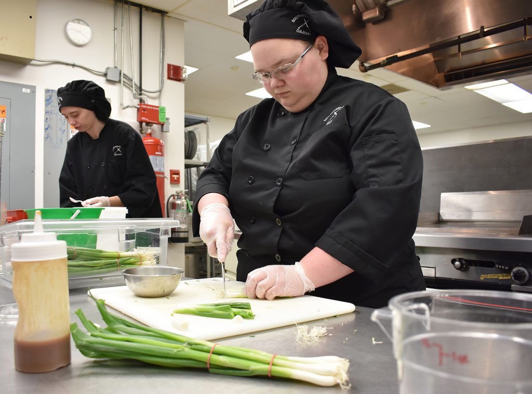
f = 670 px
Please estimate the real-world length of the bundle of green onion seen at (198, 352), taking its longest visible dimension. Answer in a sentence.
Answer:
End to end, the bundle of green onion seen at (198, 352) spans about 15.9 inches.
To grasp the plastic squeeze bottle, what opening width is needed? Answer in a sentence.
Answer:
The width across the plastic squeeze bottle works out to 2.8 inches.
What would a ruler say the plastic squeeze bottle is, lengthwise? Answer in a sentence.
Answer:
The estimated length of the plastic squeeze bottle is 9.0 inches.
Can you tell me which is farther away, the red fire extinguisher seen at (157, 162) or the bundle of green onion seen at (198, 352)? Answer in a sentence.
Answer:
Seen from the camera, of the red fire extinguisher seen at (157, 162) and the bundle of green onion seen at (198, 352) the further one is the red fire extinguisher.
